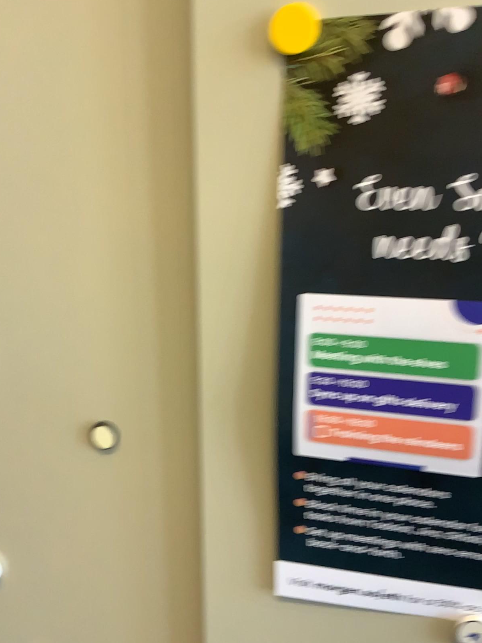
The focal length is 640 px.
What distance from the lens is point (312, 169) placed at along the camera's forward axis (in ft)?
1.42

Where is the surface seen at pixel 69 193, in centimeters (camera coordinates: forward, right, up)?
(51, -14, 10)

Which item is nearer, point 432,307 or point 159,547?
point 432,307

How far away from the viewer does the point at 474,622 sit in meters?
0.48

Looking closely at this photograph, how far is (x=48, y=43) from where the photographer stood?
0.49 m

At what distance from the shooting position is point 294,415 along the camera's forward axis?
18.7 inches

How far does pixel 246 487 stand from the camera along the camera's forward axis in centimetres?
50

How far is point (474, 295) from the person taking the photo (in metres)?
0.42

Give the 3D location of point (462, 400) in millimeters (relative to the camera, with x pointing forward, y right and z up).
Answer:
(430, 147, -53)

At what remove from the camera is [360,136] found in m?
0.42

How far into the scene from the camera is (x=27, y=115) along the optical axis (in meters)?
0.51

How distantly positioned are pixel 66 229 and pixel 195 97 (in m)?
0.16

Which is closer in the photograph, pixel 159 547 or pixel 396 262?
pixel 396 262

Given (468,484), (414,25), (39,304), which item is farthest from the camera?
(39,304)

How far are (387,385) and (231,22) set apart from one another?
10.5 inches

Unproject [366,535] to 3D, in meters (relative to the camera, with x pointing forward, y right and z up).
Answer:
(0.48, 0.09, -0.16)

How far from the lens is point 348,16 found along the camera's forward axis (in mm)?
410

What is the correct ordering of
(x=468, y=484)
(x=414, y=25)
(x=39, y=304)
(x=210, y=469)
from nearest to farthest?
1. (x=414, y=25)
2. (x=468, y=484)
3. (x=210, y=469)
4. (x=39, y=304)

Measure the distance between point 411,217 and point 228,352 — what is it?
0.17 m

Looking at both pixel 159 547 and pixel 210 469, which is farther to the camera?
pixel 159 547

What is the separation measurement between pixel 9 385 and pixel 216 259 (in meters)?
0.24

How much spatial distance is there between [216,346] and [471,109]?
24 centimetres

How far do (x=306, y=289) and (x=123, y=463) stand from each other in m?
0.24
